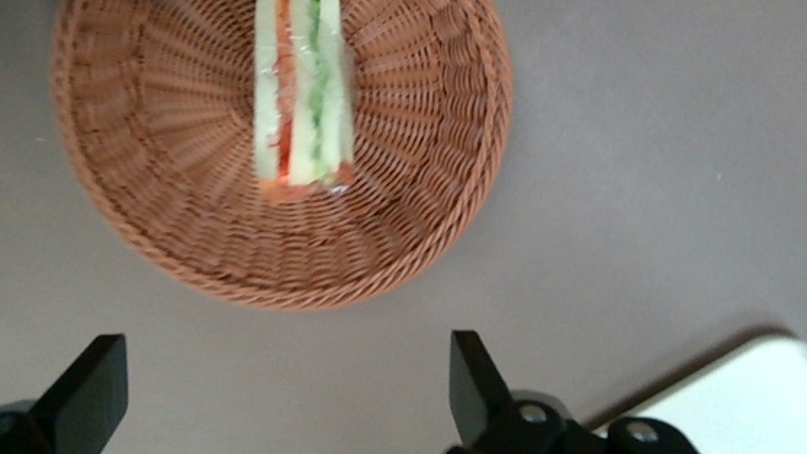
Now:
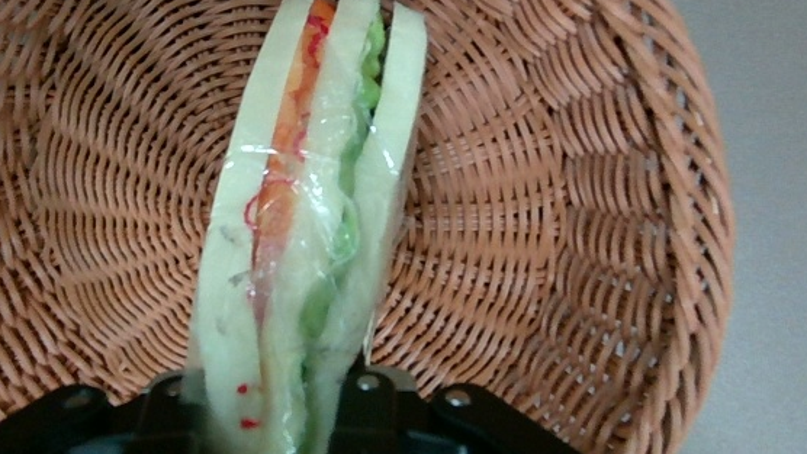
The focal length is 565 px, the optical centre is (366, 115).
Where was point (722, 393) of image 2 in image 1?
[551, 125]
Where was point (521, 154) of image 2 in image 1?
[407, 21]
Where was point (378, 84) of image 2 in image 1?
[318, 1]
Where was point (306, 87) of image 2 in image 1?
[285, 11]
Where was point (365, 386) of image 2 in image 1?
on the gripper
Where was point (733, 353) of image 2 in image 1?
[550, 101]
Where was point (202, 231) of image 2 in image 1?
[249, 112]
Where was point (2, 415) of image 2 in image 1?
[170, 238]
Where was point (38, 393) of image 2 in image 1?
[184, 227]
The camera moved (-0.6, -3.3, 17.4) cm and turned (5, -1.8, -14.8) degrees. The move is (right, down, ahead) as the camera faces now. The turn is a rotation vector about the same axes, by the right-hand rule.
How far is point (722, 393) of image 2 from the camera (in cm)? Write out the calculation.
Match in image 1: (551, 125)
Lens distortion: small
With the camera's turn undone = (551, 125) rotated by (-5, 1.8, 14.8) degrees = (557, 225)
Parallax in y = 225 − 393 = -168 px
Pixels from centre = 225 − 115 = 110 px
Depth = (focal length × move down − pixels from centre × move ahead) ÷ parallax = (565 × (-3.3) − 110 × 17.4) ÷ (-168) = (-1864.5 − 1914) ÷ (-168) = -3778.5 ÷ (-168) = 22.5 cm
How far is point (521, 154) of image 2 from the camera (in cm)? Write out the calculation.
Match in image 1: (407, 21)
Lens distortion: small
With the camera's turn undone = (407, 21) rotated by (-5, 1.8, 14.8) degrees = (440, 86)
Parallax in x = 440 − 521 = -81 px
Pixels from centre = 440 − 366 = 74 px
Depth = (focal length × move right − pixels from centre × move ahead) ÷ parallax = (565 × (-0.6) − 74 × 17.4) ÷ (-81) = (-339 − 1287.6) ÷ (-81) = -1626.6 ÷ (-81) = 20.1 cm
